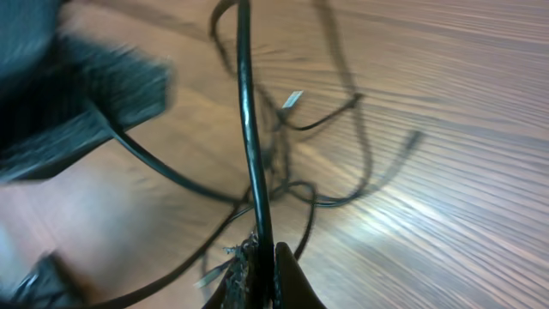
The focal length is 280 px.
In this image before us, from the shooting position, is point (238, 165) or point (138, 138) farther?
point (138, 138)

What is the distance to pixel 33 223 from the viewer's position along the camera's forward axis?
1.772 feet

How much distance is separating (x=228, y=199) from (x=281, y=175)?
0.085m

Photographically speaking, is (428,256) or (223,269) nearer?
(428,256)

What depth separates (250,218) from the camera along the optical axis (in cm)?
37.3

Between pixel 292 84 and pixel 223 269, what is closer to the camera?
pixel 223 269

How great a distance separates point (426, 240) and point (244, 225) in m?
0.217

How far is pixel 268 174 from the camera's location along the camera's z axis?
0.382 m

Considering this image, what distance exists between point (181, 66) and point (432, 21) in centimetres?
40.6

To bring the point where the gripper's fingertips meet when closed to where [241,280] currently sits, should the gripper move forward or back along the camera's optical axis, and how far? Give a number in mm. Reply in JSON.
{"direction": "back", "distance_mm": 29}

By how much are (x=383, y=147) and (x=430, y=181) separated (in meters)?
0.063

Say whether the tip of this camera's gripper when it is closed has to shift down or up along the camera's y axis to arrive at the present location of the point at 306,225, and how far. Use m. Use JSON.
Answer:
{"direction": "down", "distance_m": 0.054}

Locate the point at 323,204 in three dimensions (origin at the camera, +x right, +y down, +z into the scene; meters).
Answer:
(0.063, 0.063, 0.342)

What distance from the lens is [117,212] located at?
46.5 cm

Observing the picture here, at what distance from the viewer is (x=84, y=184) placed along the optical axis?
1.698ft

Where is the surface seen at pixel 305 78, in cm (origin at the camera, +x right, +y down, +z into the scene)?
(4.9, -10.8, 40.4)

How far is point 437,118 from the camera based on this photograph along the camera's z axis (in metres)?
0.323

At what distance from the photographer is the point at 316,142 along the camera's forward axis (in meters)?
0.369

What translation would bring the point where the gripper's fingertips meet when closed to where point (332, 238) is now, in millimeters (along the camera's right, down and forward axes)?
(71, 65, 232)

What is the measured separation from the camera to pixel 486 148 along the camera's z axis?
29.5 cm

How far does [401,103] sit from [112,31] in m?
0.640

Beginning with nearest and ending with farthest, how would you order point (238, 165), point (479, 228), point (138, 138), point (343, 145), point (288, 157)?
point (479, 228) → point (343, 145) → point (288, 157) → point (238, 165) → point (138, 138)

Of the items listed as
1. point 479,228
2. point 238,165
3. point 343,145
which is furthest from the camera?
point 238,165

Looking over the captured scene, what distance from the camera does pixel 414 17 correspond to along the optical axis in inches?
14.55

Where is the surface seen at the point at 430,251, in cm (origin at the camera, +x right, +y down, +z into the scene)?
(16.4, 10.2, 28.7)

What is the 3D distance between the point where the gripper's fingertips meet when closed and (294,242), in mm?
260

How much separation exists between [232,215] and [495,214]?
30.0 cm
